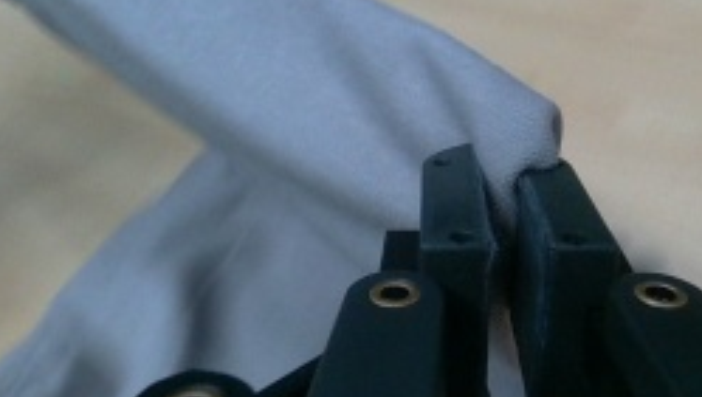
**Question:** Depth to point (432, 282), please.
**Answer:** 7.4 centimeters

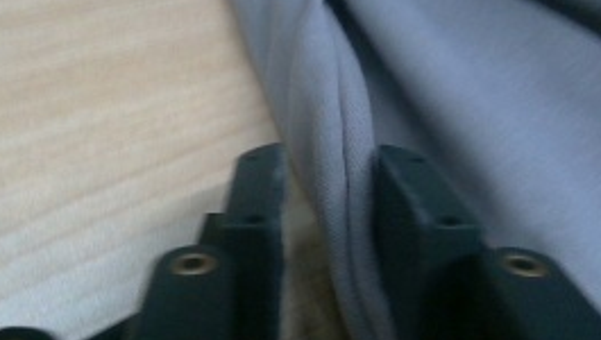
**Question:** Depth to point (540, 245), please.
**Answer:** 10.5 centimeters

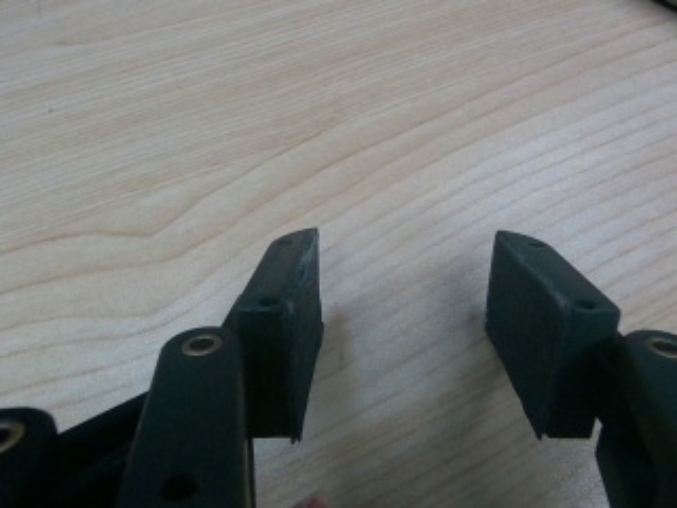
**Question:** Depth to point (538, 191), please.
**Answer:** 12.6 centimeters

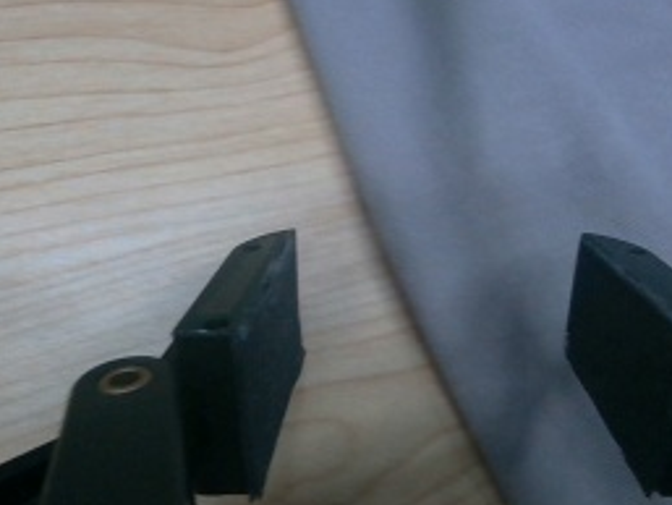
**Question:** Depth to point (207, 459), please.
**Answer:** 7.1 centimeters

